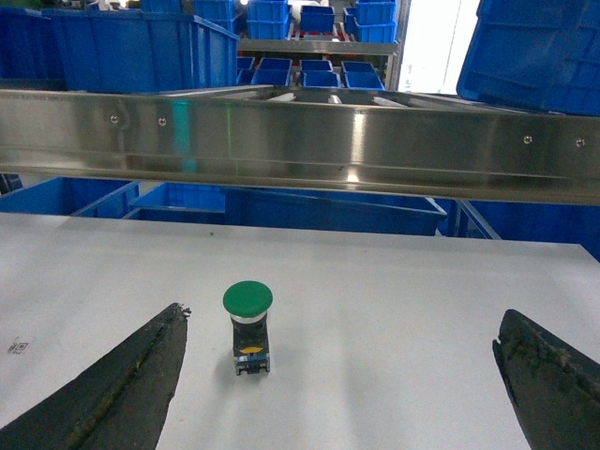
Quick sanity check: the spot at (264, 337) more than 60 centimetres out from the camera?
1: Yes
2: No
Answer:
2: No
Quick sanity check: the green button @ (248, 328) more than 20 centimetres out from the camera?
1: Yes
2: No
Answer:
1: Yes
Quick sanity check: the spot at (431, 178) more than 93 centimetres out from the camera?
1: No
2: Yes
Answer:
1: No
